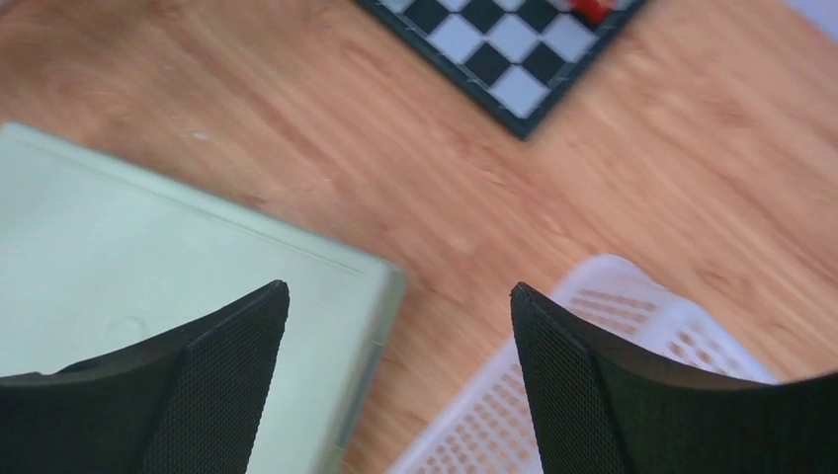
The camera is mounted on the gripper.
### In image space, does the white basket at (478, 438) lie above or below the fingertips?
The white basket at (478, 438) appears below the fingertips in the picture.

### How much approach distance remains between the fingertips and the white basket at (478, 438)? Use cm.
Around 1.2 centimetres forward.

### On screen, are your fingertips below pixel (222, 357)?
No.

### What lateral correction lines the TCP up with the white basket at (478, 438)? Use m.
Roughly 0.056 metres right.

